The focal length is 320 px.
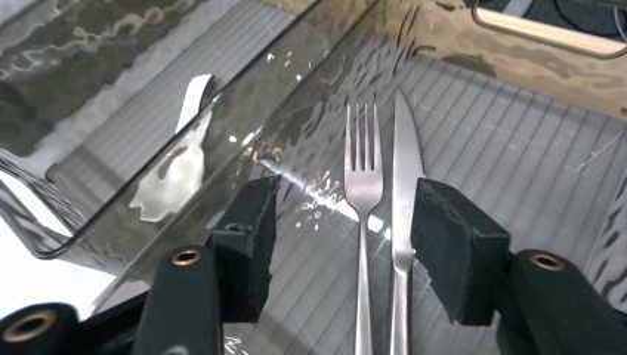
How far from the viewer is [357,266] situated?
0.18m

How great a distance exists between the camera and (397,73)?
241 millimetres

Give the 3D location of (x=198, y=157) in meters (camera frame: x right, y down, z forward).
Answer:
(-0.056, -0.010, 0.158)

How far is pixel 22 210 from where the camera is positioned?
152 millimetres

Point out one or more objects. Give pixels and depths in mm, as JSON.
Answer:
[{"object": "pale spoon", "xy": [173, 173], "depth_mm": 150}, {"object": "steel knife", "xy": [405, 148], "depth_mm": 204}, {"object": "steel fork", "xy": [363, 184], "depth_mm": 197}]

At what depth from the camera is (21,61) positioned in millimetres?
228

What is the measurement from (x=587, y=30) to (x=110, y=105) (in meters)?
0.34

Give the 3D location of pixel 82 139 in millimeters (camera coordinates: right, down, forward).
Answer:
(-188, -31, 260)

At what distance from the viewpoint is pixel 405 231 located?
17.8 cm

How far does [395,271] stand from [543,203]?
93 millimetres

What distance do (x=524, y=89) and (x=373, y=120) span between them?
103 mm

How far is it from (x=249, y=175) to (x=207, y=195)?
2.2 centimetres

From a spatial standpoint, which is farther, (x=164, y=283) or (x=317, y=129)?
(x=317, y=129)

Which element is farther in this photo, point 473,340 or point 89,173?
point 89,173

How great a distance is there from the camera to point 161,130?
0.25m

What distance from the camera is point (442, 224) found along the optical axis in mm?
82

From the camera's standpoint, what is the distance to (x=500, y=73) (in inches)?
8.68
